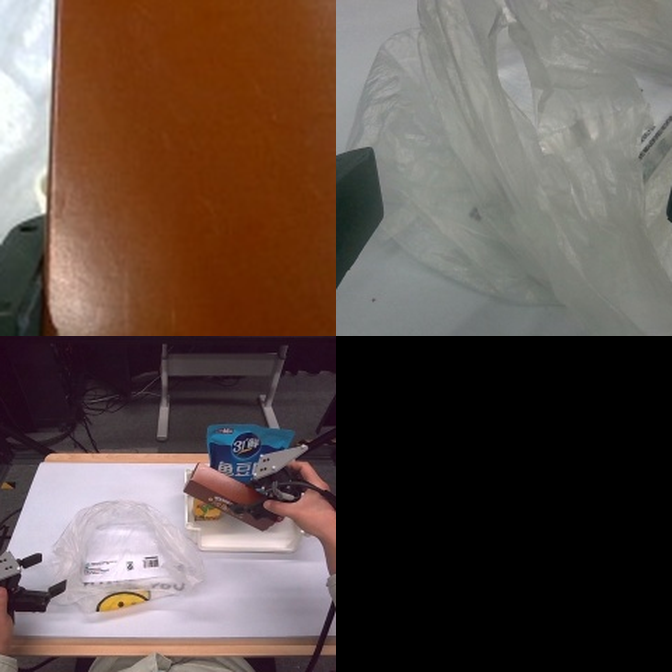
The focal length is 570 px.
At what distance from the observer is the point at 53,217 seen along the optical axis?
7.8cm

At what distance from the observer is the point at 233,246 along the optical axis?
0.078 m

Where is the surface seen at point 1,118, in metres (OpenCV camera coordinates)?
(-0.068, -0.020, 0.232)

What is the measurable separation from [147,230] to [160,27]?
31mm

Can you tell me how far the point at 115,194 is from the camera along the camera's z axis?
0.260 ft

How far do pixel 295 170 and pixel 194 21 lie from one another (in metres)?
0.027

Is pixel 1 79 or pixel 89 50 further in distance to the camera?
pixel 1 79

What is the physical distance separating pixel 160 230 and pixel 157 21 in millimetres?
31

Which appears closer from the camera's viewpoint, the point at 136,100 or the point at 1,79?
the point at 136,100

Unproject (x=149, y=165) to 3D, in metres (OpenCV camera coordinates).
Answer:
(-0.003, 0.000, 0.081)

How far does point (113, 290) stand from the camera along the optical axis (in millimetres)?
76

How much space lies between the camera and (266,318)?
0.075 m

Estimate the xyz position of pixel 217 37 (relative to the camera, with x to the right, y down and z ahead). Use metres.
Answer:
(0.007, -0.019, 0.086)

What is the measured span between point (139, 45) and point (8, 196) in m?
0.179

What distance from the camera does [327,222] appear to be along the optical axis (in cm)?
7.9

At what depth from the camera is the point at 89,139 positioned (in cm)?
8.1

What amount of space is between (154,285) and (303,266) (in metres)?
0.021

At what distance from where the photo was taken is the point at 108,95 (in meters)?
0.083

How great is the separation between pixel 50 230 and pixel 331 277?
1.54 inches

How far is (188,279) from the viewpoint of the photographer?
0.250ft
